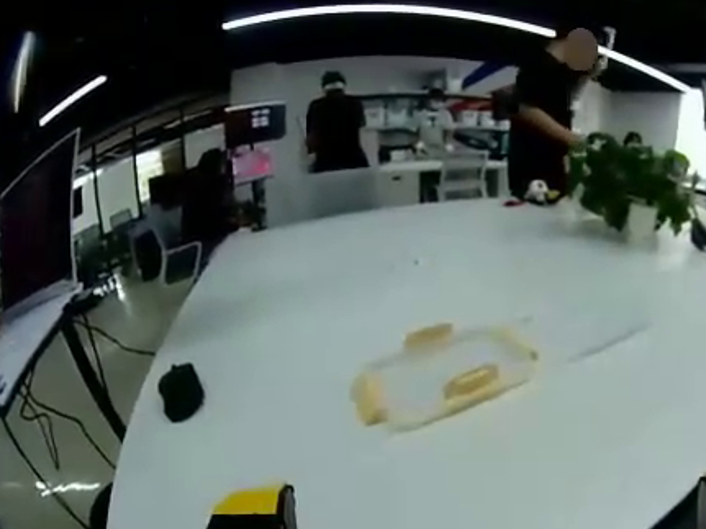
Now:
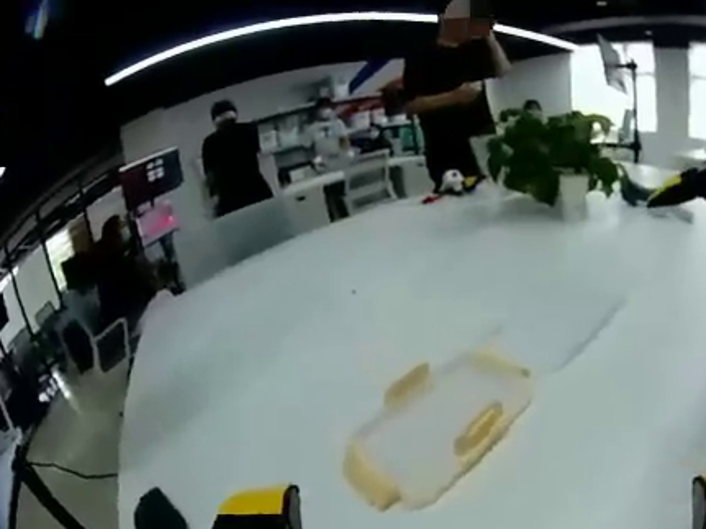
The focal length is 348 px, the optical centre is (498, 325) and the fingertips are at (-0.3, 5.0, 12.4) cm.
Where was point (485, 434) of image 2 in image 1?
[476, 388]
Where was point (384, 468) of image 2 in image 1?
[383, 396]
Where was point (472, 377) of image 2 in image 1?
[488, 347]
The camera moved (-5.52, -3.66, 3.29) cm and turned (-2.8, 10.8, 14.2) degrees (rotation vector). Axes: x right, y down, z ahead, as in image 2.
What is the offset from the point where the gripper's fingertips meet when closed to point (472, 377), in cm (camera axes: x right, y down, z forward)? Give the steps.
Match in image 1: (488, 347)
Lens distortion: small
With the camera's turn undone = (488, 347) rotated by (2.8, -10.8, -14.2) degrees = (426, 340)
Parallax in x = 426 - 472 = -46 px
Pixels from centre = 426 - 498 = -72 px
Depth = (focal length * move right - pixels from centre * move ahead) / parallax = (348 * (-5.52) - (-72) * 3.29) / (-46) = (-1920.96 - (-236.88)) / (-46) = -1684.08 / (-46) = 36.6 cm
Right of the camera = (x - centre x) * depth / focal length = (472 - 498) * 36.6 / 348 = -2.7 cm
Down from the camera = (y - centre y) * depth / focal length = (377 - 325) * 36.6 / 348 = 5.5 cm
Offset = (right, down, depth) - fingertips = (-2.7, 5.5, 36.6) - (-0.3, 5.0, 12.4) = (-2.4, 0.5, 24.2) cm
Between the fingers? no
